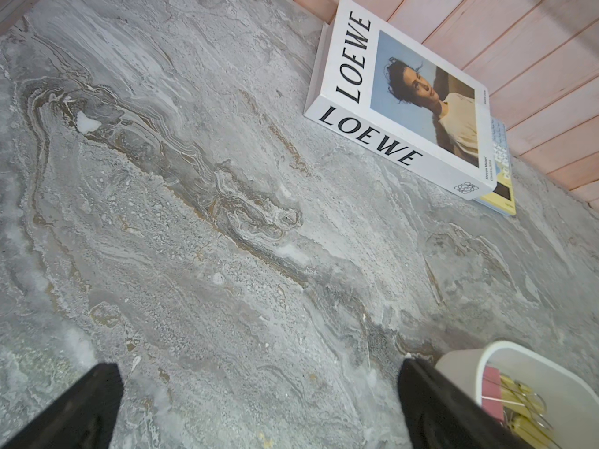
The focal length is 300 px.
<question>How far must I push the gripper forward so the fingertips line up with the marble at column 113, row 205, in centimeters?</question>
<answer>16.4</answer>
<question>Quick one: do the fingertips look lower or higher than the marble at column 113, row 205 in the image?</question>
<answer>lower</answer>
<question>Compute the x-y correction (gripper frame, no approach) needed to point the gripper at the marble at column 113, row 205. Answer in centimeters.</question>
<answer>left 12.6; down 2.8</answer>
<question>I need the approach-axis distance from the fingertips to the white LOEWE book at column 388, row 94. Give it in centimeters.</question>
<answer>32.1</answer>
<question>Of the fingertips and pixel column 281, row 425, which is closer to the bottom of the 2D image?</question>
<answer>pixel column 281, row 425</answer>
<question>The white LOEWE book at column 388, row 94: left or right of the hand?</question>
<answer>right</answer>
